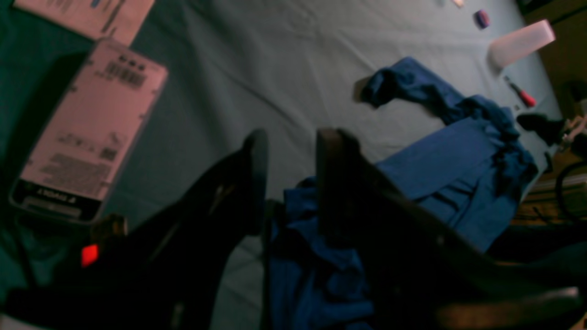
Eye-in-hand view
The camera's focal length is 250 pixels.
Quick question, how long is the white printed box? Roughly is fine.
13 cm, roughly.

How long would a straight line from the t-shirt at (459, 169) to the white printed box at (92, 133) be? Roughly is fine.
Approximately 49 cm.

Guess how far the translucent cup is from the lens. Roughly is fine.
Roughly 62 cm.

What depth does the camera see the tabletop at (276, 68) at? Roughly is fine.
Looks like 28 cm.

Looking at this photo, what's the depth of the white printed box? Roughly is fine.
Somewhere near 16 cm.

